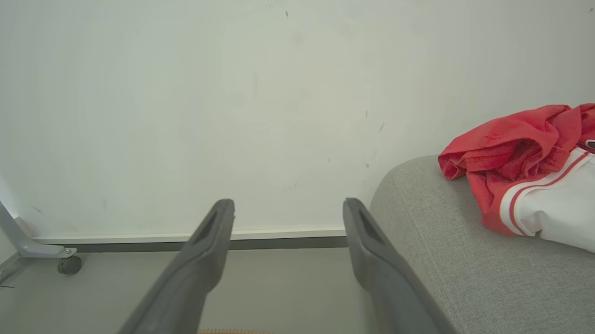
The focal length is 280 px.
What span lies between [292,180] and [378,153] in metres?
0.22

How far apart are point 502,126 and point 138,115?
0.71 m

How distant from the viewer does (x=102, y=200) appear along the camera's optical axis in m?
0.79

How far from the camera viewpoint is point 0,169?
30.30 inches

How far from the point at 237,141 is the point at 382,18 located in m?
0.39

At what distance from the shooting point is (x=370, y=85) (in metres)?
0.58

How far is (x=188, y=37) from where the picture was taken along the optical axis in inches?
23.01

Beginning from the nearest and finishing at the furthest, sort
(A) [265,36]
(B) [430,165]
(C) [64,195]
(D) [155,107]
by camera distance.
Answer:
(B) [430,165] < (A) [265,36] < (D) [155,107] < (C) [64,195]

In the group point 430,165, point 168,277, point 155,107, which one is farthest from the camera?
point 155,107

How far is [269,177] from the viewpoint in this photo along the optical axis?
2.281ft

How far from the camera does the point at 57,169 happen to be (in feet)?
2.48

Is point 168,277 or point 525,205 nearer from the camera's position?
point 168,277

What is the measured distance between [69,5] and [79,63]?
4.50 inches

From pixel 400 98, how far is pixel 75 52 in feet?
2.35

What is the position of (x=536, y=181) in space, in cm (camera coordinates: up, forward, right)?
(-1.4, 26.9, 24.2)

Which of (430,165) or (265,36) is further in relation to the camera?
(265,36)

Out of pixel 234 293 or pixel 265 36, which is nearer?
pixel 265 36

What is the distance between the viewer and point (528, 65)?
21.03 inches

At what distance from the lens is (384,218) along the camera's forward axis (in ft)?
1.42

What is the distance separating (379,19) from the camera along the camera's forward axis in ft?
1.76

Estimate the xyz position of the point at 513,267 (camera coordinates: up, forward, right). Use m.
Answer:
(-0.094, 0.242, 0.204)

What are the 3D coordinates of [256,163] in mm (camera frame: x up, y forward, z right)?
(9, 683, -100)

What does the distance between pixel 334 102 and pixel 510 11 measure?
34.8cm
